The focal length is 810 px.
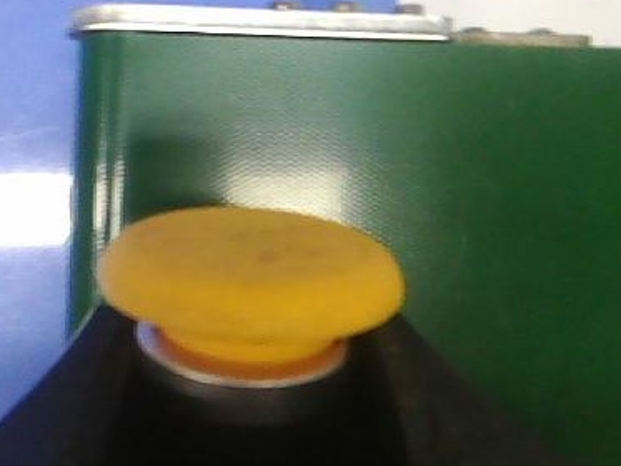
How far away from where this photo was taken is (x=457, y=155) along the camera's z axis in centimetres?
17.8

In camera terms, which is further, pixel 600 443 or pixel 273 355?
pixel 600 443

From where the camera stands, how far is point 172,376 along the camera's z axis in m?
0.107

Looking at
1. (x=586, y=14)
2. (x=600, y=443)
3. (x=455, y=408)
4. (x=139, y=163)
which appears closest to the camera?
(x=455, y=408)

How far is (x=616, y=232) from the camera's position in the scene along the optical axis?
0.608 ft

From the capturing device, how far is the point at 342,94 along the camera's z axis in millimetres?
173

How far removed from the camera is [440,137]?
177 mm

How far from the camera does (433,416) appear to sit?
9.2cm

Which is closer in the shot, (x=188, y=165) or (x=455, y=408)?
(x=455, y=408)

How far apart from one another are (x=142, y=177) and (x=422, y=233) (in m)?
0.061

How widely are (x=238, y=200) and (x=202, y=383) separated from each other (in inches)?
2.74

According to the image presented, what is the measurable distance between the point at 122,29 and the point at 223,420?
9.1 cm

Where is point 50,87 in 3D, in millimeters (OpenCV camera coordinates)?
(-73, -41, 224)

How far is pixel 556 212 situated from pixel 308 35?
2.60 inches

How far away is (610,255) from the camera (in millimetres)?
185

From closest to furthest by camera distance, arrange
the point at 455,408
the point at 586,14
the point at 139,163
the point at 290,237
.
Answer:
1. the point at 455,408
2. the point at 290,237
3. the point at 139,163
4. the point at 586,14

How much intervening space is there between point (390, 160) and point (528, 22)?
10.1cm

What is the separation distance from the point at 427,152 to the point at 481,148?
0.012 metres

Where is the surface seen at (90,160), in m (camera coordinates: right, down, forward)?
(-0.046, -0.015, 0.166)

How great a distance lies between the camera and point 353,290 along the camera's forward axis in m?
0.114

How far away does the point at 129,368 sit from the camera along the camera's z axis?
0.345 ft

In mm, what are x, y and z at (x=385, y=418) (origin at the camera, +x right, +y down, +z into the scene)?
(9, 23, 103)

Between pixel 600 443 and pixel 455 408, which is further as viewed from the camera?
pixel 600 443
